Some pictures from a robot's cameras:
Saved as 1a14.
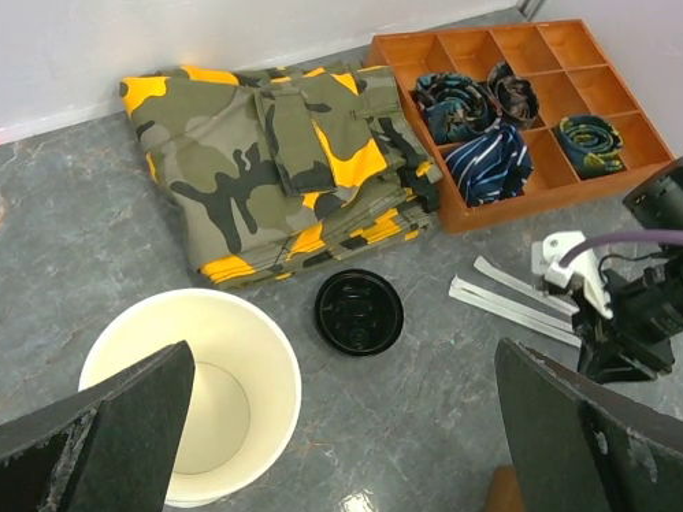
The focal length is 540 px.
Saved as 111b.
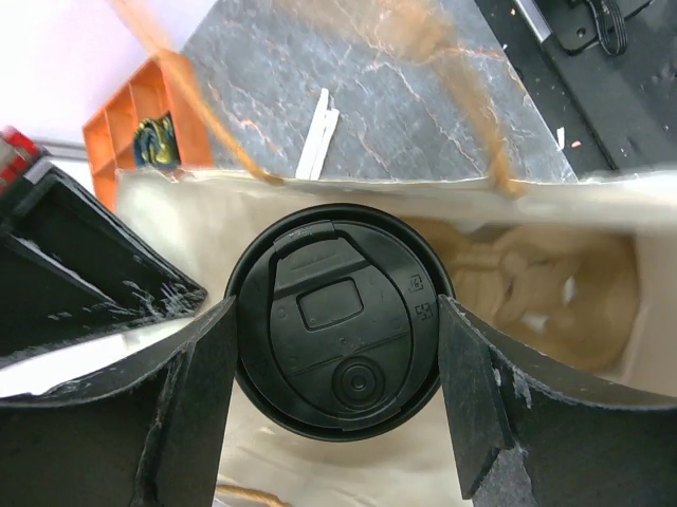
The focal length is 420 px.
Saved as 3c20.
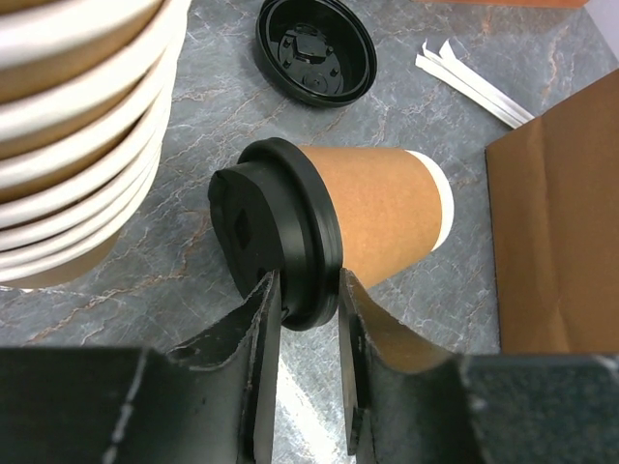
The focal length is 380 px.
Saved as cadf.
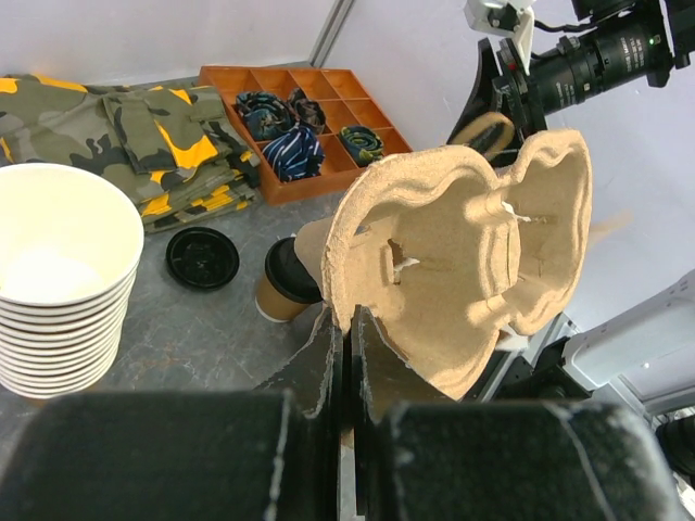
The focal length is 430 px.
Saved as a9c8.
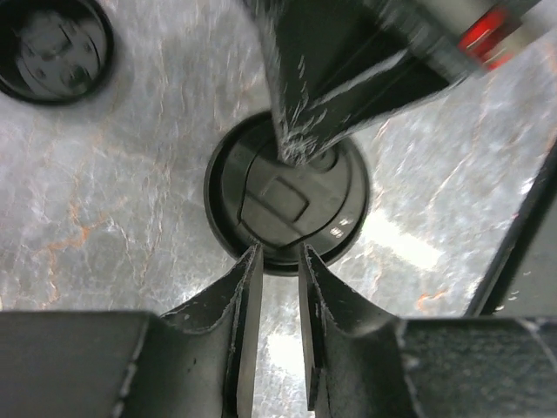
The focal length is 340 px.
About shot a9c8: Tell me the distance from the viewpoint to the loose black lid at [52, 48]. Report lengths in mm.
245
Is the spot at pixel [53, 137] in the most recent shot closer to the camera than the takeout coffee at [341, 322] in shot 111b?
no
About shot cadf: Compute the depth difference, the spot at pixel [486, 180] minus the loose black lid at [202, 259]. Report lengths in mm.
-382
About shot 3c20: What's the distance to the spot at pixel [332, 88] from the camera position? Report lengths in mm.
273
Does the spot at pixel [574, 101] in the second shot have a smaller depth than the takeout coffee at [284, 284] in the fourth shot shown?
yes
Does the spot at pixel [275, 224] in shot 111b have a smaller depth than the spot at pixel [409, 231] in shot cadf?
yes
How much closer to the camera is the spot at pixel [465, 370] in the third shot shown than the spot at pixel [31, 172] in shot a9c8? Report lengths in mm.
212
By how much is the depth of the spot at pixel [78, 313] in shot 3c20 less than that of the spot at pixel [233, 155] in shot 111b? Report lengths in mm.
394
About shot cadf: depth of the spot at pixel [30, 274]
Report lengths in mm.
289
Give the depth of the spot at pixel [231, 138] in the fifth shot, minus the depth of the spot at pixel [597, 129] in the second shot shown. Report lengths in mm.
-153
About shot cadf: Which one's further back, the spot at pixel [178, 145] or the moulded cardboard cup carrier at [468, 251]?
spot at pixel [178, 145]
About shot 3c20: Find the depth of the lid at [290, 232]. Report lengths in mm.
141
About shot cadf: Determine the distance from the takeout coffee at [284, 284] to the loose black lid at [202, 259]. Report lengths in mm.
139
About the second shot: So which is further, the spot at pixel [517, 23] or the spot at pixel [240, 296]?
spot at pixel [517, 23]
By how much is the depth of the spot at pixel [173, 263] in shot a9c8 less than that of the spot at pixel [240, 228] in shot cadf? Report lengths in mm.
357
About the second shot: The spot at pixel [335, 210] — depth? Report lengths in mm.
143
